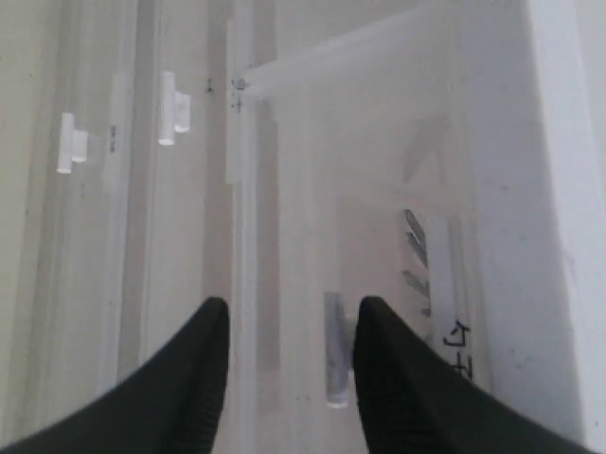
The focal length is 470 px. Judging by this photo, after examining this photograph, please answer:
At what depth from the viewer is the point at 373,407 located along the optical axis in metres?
0.101

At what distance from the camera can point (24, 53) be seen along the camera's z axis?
24.8 cm

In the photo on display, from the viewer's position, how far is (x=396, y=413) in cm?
8.4

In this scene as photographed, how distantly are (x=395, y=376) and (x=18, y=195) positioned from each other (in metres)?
0.223

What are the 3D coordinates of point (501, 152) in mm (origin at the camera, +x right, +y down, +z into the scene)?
(47, -12, 110)

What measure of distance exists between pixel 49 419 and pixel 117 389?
20.3 cm

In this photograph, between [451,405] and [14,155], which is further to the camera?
[14,155]

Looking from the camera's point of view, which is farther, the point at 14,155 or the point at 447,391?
the point at 14,155

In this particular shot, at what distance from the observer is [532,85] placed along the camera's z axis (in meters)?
0.108

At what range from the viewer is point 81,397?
243 millimetres

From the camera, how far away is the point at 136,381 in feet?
0.255

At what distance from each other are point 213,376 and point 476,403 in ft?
0.175

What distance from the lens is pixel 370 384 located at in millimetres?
104

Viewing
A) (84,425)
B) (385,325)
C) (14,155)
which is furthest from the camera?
(14,155)

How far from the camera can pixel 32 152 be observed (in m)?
0.246

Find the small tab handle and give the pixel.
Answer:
[334,350]

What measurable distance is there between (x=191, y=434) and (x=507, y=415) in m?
0.052

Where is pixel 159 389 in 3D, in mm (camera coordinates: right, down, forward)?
(-23, 29, 75)
